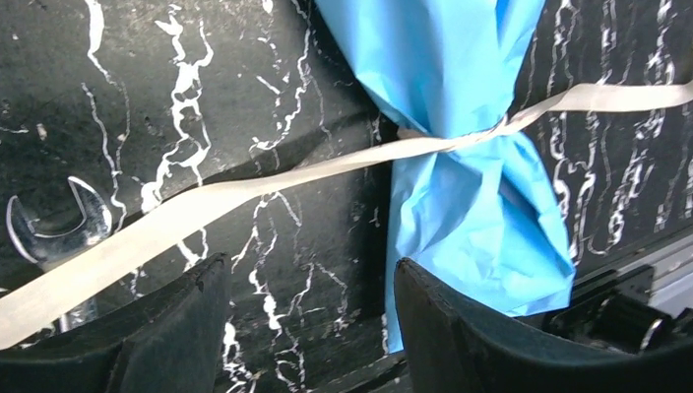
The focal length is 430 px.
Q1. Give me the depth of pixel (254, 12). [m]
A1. 0.244 meters

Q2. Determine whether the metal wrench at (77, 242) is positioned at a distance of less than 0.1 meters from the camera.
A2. no

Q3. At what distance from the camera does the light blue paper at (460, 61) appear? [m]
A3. 0.231 meters

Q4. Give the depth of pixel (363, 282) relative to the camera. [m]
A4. 0.335 meters

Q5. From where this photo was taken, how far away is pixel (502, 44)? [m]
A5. 0.243 meters

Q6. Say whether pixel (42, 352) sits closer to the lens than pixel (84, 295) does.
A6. yes

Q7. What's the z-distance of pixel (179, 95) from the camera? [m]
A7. 0.234 meters

